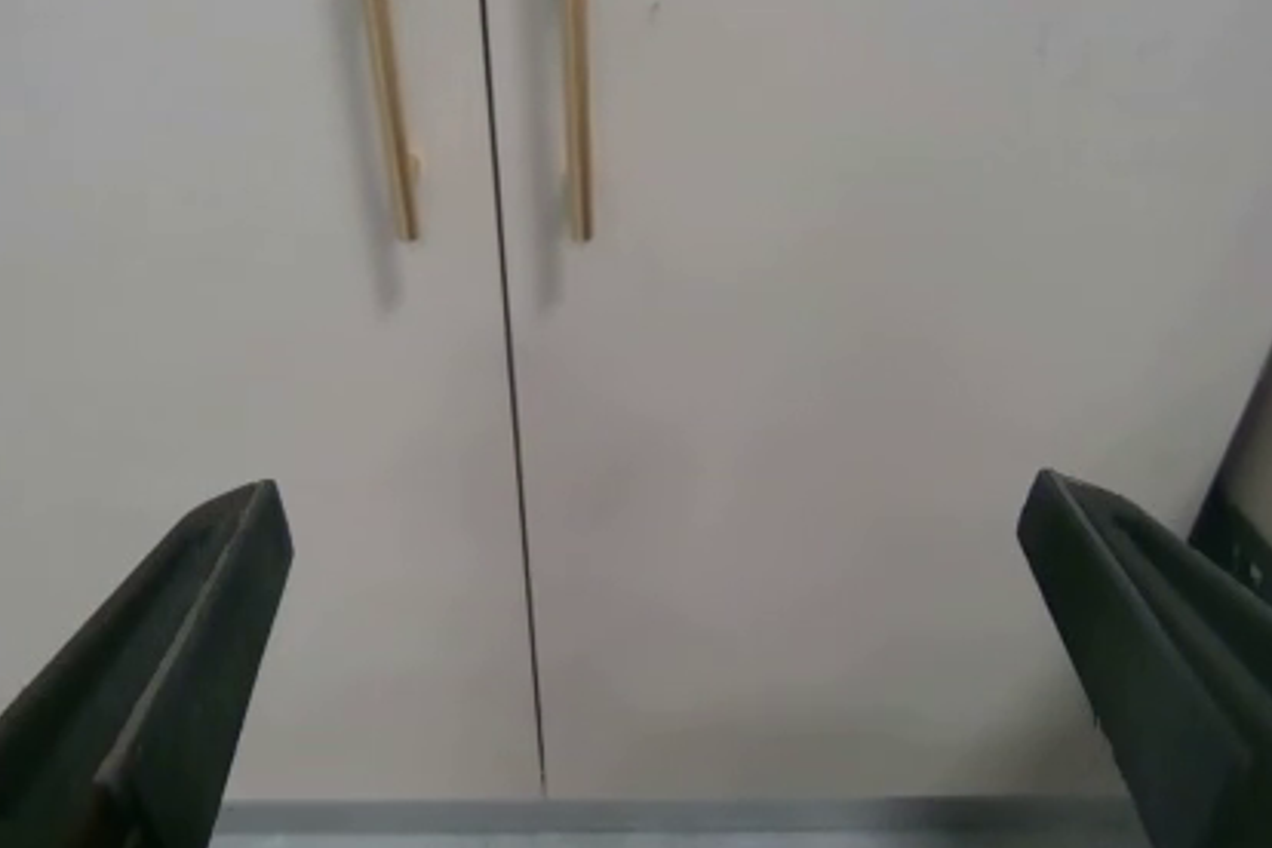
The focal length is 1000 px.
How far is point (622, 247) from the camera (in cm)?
48.1
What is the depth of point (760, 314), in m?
0.505
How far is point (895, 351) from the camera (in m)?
0.520
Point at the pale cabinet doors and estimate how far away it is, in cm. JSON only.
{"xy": [840, 354], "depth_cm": 52.1}
